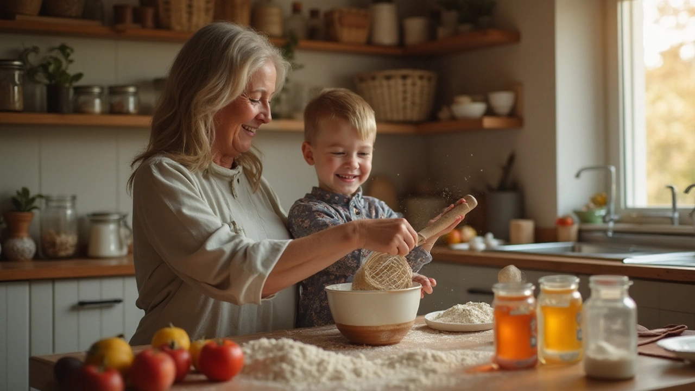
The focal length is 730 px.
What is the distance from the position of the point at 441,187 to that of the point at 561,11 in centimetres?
104

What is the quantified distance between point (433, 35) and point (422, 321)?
257 cm

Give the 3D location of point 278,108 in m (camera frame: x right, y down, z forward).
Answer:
(-0.34, -0.43, 3.66)

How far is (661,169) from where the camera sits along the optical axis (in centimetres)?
333

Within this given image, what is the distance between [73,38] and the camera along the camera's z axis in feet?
11.1

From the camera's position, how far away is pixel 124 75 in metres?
3.48

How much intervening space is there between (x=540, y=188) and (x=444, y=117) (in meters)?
0.64

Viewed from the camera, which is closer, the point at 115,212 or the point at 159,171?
the point at 159,171

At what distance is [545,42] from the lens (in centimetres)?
344

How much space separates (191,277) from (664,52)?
104 inches

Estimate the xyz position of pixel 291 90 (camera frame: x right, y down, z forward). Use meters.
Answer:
(-0.28, -0.53, 3.70)

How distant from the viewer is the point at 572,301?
4.15 ft

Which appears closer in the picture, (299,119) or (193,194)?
(193,194)

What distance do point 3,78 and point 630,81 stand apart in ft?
9.27

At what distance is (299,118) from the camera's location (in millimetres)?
3668

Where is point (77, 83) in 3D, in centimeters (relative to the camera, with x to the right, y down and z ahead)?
(-126, -52, 340)

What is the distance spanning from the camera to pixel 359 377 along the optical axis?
1205 mm

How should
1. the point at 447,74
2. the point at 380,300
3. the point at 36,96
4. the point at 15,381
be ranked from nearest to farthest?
the point at 380,300 < the point at 15,381 < the point at 36,96 < the point at 447,74

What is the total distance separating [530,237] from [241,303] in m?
2.31

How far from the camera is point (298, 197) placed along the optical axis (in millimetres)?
3848

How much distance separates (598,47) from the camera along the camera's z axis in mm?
3527

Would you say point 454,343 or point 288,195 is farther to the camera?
point 288,195

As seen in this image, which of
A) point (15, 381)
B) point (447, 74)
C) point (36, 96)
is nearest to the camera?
point (15, 381)
